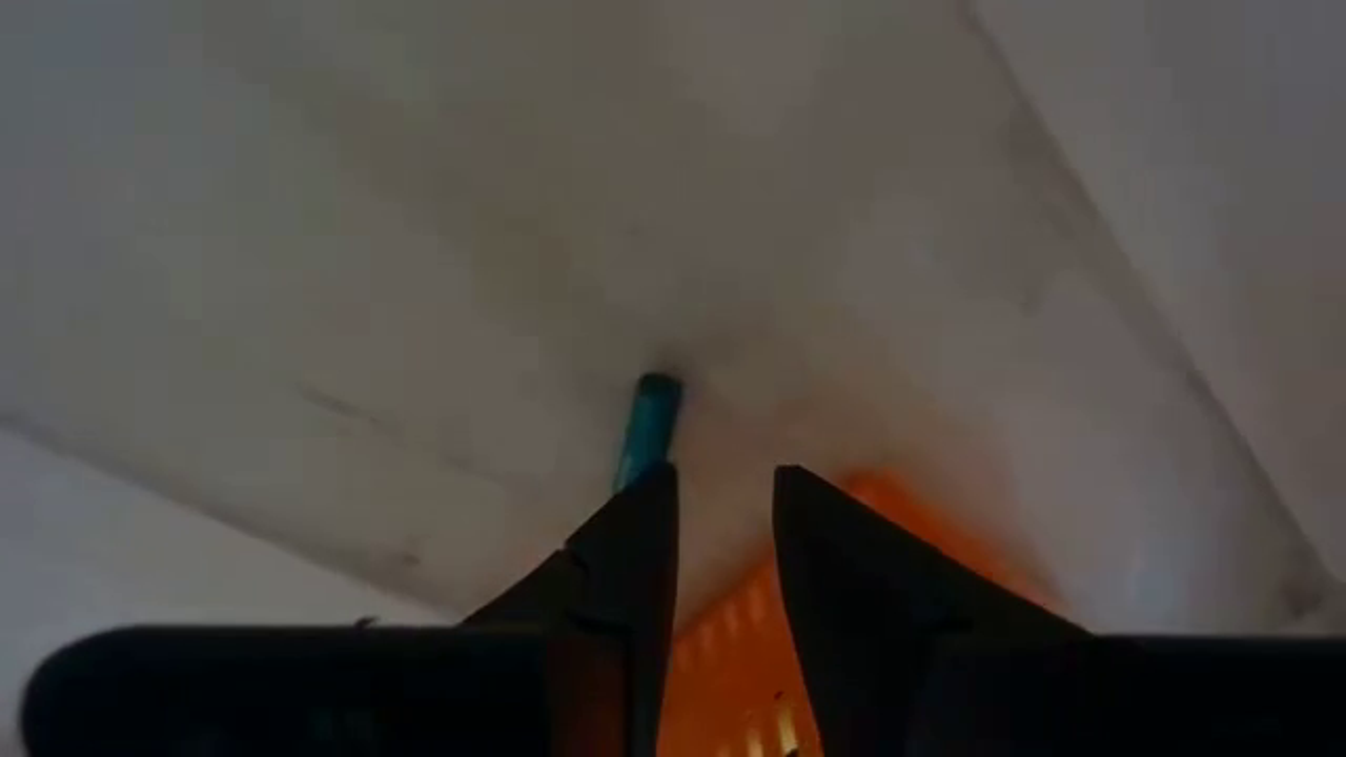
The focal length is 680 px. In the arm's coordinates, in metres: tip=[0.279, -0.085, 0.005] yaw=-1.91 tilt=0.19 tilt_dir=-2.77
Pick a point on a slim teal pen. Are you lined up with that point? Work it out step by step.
Slim teal pen: pixel (646, 421)
Spot straight below the gripper: (718, 435)
Gap right in the image ~ -0.014 m
Gap up in the image ~ 0.007 m
Image right, in the arm's axes = (cos(yaw), sin(yaw)) = (cos(-1.91), sin(-1.91)) = (-0.333, -0.943)
Image up, in the arm's axes = (-sin(yaw), cos(yaw)) = (0.943, -0.333)
Move = gap right * image right + gap up * image up = -0.014 * (-0.333, -0.943) + 0.007 * (0.943, -0.333) = (0.011, 0.011) m
Goal = tip + move = (0.279, -0.085) + (0.011, 0.011) = (0.290, -0.074) m
Distance to move = sqrt(0.011**2 + 0.011**2) = 0.016 m
Lined up (within 0.02 m)? 0.016 < 0.02, so yes
